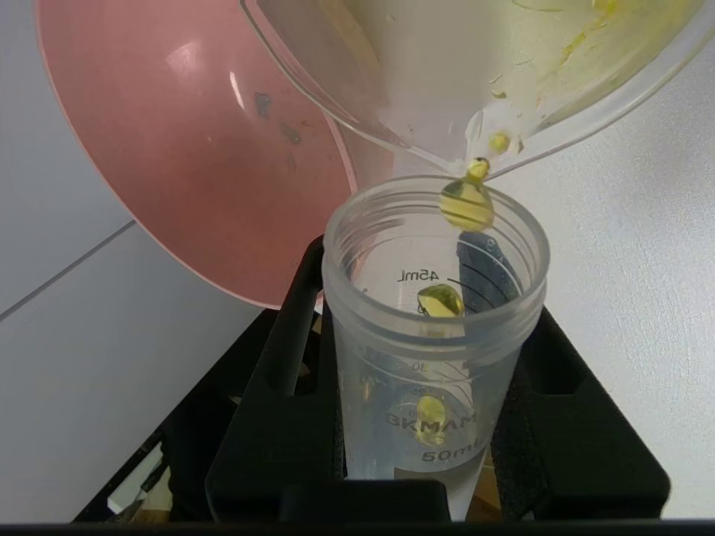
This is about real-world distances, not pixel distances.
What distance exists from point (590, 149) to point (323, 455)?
16.2 cm

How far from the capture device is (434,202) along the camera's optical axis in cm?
11.2

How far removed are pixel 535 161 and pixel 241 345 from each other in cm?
75.0

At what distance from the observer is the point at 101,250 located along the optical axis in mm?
363

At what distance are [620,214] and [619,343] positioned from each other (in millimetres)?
76

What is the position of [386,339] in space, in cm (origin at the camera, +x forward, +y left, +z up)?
(7.8, -0.5, -1.1)

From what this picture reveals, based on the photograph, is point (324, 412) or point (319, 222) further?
point (319, 222)

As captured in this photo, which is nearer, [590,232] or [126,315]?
[590,232]

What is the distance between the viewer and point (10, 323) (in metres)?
0.321

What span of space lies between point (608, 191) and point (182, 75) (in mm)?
192

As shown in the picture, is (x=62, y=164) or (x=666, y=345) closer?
(x=666, y=345)

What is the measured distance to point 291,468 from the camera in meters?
0.066

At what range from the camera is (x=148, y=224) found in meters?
0.238

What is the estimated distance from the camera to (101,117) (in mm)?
218

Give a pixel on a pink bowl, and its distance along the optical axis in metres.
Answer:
(205,148), 0.246 metres

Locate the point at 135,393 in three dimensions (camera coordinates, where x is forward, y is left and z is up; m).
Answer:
(0.518, 0.237, -0.134)

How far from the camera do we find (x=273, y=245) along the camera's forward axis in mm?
242

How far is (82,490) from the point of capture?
51.5 centimetres
